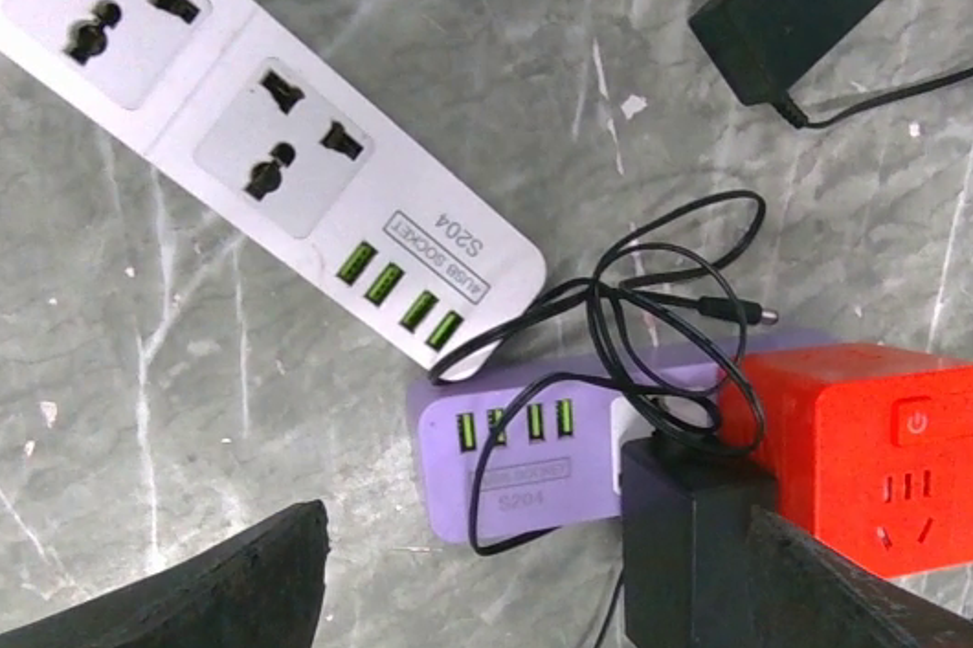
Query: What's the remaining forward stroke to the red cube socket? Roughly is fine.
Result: around 0.06 m
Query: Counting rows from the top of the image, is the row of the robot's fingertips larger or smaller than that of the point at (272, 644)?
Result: smaller
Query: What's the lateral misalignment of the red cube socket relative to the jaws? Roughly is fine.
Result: 0.09 m to the right
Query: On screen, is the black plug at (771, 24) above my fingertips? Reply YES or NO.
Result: YES
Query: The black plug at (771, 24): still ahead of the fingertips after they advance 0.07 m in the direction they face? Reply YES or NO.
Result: YES
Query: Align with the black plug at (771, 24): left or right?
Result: right
